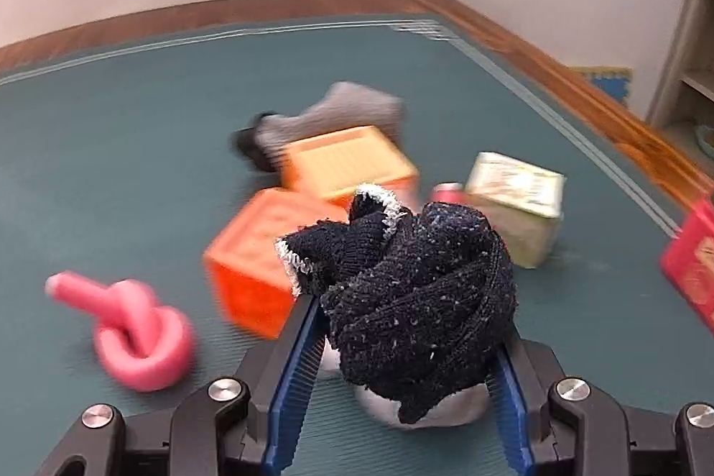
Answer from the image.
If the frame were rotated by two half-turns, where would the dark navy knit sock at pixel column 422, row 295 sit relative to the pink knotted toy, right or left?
right
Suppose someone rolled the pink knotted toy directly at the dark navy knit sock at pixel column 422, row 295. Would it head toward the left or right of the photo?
right
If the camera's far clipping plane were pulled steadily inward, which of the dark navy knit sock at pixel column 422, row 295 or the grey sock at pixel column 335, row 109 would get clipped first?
the grey sock
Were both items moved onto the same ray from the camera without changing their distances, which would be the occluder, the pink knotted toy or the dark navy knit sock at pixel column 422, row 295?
the dark navy knit sock
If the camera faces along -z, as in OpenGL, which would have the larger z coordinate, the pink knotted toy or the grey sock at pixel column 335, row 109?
the pink knotted toy
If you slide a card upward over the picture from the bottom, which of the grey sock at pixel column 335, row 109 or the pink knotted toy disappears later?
the grey sock
